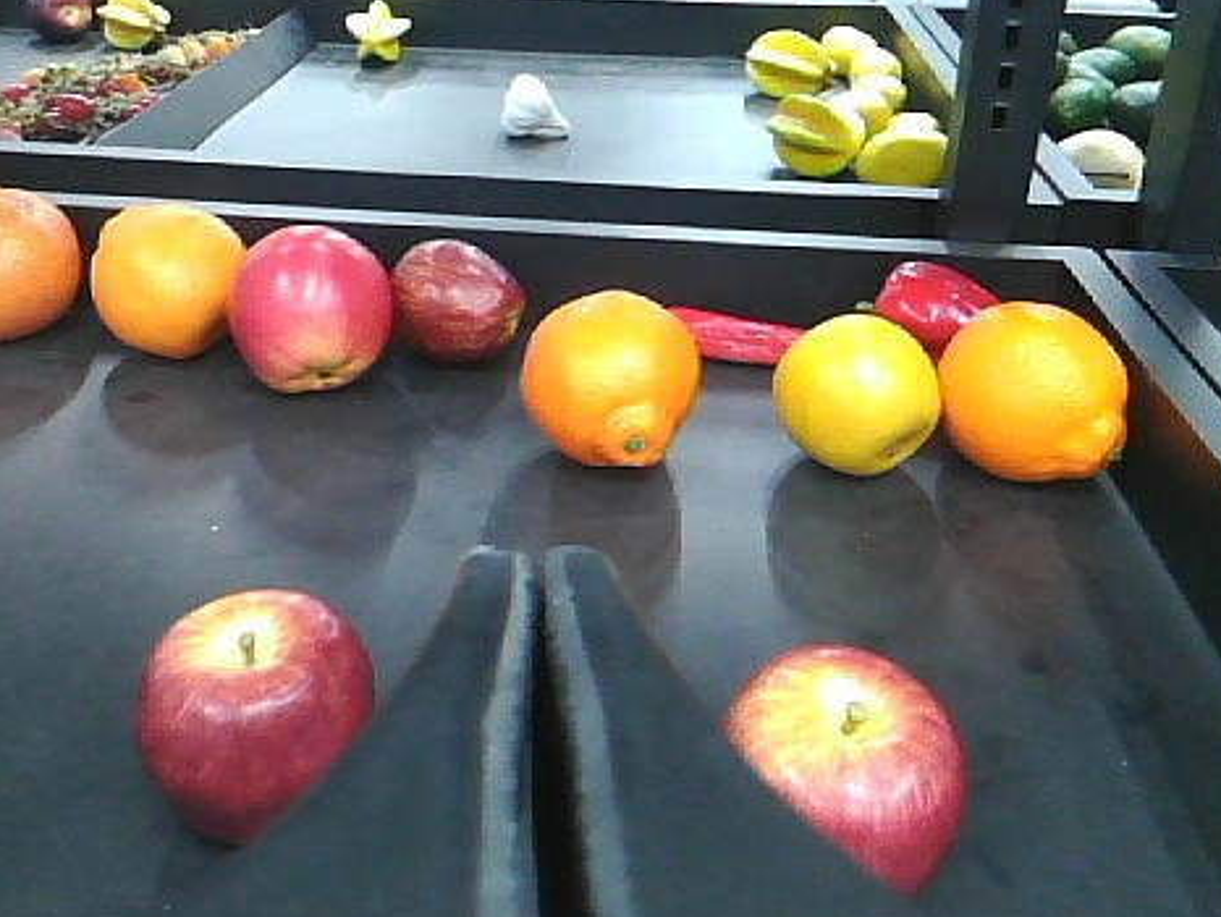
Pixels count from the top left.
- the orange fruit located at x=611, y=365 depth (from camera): 65.1 centimetres
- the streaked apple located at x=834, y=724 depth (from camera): 40.8 centimetres
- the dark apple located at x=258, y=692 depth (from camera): 42.1 centimetres
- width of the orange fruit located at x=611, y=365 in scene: 9.0 centimetres
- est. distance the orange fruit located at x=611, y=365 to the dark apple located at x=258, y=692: 28.2 centimetres
